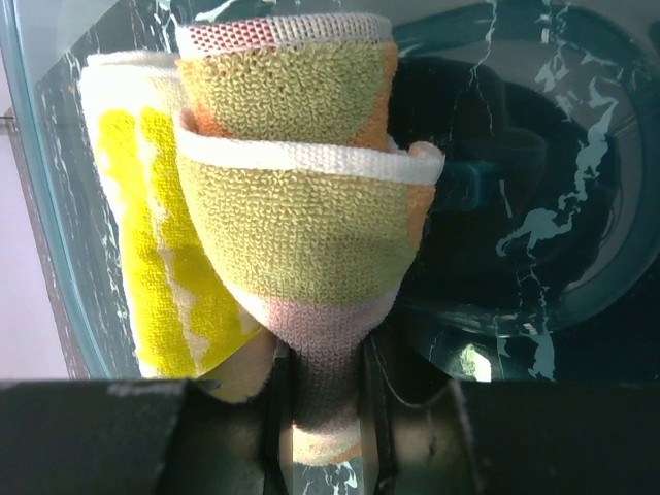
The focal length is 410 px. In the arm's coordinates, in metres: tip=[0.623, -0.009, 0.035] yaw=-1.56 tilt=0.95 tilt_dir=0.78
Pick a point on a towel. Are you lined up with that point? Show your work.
Towel: at (307, 206)
Spot straight below the gripper: (367, 289)
Error right in the picture ≈ 0.035 m (measured in the arm's xy plane; from this camera angle, the point appears left of the landing spot)
Error up in the picture ≈ 0.044 m
Picture right, in the arm's axes = (cos(yaw), sin(yaw)) = (cos(-1.56), sin(-1.56)) = (0.011, -1.000)
Picture up, in the arm's axes = (-sin(yaw), cos(yaw)) = (1.000, 0.011)
Move = error right * picture right + error up * picture up = 0.035 * (0.011, -1.000) + 0.044 * (1.000, 0.011) = (0.044, -0.035) m
Goal = tip + move = (0.623, -0.009) + (0.044, -0.035) = (0.667, -0.044) m
Distance to move = sqrt(0.044^2 + (-0.035)^2) = 0.056 m
Lined up (within 0.02 m)? 0.056 >= 0.02, so no
